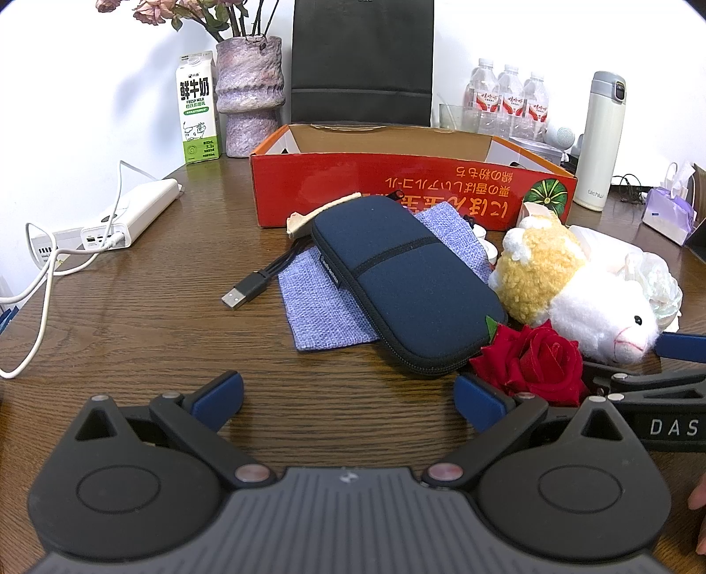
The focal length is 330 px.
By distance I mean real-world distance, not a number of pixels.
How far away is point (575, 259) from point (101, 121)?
95.0 cm

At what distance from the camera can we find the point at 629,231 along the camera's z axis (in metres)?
0.356

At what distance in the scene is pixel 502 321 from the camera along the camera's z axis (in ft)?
0.523

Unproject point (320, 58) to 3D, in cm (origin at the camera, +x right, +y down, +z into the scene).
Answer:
(-5.3, -40.8, 46.2)

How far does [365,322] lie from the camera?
0.622 feet

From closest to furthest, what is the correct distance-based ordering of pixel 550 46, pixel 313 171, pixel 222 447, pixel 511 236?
pixel 222 447
pixel 511 236
pixel 313 171
pixel 550 46

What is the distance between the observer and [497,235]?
0.977 ft

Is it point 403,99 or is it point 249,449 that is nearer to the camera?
point 249,449

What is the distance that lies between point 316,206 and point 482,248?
0.147 m

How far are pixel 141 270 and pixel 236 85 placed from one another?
0.406 m

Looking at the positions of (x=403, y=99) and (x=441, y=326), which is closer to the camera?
(x=441, y=326)

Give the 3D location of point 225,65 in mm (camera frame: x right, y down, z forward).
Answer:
(-220, -404, 446)

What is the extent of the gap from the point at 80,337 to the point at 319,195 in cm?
22.7

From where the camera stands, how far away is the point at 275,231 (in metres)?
0.295

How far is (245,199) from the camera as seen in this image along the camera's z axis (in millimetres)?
371

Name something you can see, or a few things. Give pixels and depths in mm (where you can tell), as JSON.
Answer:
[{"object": "lilac cloth pouch", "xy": [318, 309], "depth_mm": 196}, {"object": "yellow-and-white plush sheep", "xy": [578, 292], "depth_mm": 146}, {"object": "navy zip case", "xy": [406, 283], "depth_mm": 173}, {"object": "open red cardboard box", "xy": [411, 186], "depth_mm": 274}, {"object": "USB cable", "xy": [247, 292]}, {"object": "milk carton", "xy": [197, 111], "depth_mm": 506}]

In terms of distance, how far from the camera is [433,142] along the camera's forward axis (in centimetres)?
44.9

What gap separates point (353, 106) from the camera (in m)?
0.513
